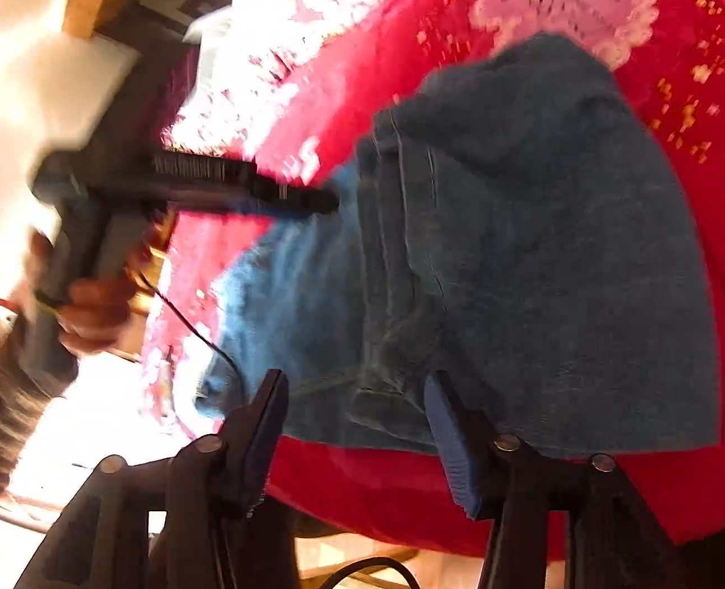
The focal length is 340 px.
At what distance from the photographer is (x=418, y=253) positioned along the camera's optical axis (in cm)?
16.6

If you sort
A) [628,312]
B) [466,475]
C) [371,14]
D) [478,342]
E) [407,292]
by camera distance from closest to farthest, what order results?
[466,475], [628,312], [478,342], [407,292], [371,14]

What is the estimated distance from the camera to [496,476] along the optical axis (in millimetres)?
71

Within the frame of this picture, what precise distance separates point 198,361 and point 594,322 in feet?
1.613

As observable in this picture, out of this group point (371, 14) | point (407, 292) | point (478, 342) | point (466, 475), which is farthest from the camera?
point (371, 14)

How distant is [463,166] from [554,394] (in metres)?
0.114

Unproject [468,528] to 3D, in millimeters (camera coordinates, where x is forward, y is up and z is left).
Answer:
(142, -122, -56)

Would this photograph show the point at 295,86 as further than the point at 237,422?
Yes

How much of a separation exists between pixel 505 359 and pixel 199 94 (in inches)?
36.79

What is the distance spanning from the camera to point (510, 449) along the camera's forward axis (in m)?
0.078

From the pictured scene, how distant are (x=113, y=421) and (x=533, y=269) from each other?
195.0 centimetres

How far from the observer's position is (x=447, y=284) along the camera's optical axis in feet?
0.509

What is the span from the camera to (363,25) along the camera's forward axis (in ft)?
1.473

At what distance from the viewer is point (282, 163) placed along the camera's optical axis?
458 millimetres

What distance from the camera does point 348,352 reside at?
0.680 ft

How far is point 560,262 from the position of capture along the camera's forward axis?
4.87 inches

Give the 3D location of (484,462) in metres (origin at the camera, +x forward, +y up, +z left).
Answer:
(0.075, -0.042, -0.031)

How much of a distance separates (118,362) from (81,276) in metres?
1.949

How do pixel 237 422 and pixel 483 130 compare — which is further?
pixel 483 130

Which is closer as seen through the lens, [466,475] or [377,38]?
[466,475]

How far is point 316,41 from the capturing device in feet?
1.780

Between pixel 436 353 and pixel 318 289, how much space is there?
0.376ft

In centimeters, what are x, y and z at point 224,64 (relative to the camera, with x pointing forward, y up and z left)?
(61.5, 53.0, 31.4)
